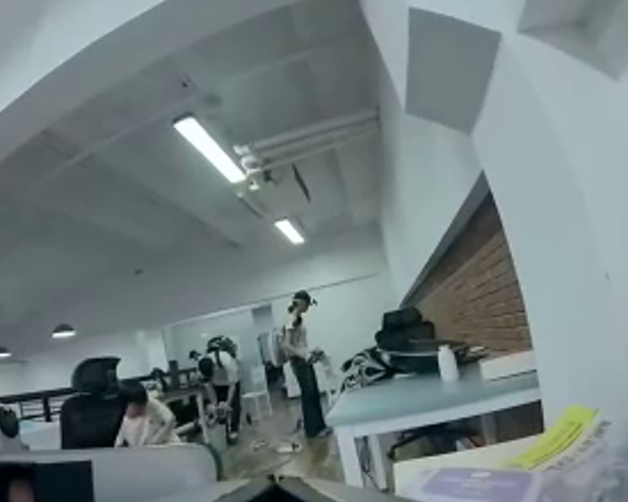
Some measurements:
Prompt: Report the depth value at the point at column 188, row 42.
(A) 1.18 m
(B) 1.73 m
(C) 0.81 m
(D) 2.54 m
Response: A

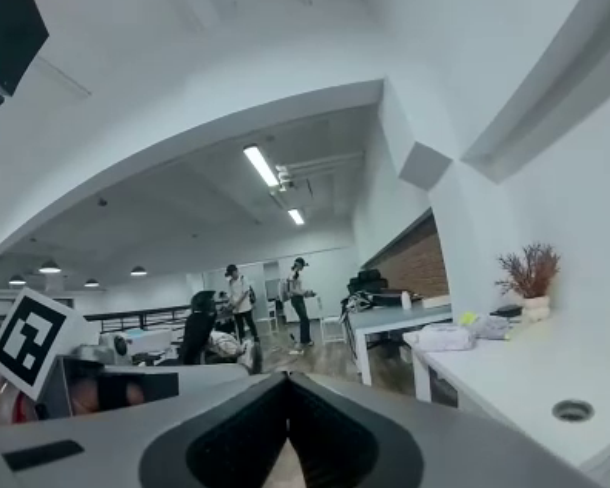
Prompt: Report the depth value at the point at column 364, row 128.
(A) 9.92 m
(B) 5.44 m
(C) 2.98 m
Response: C

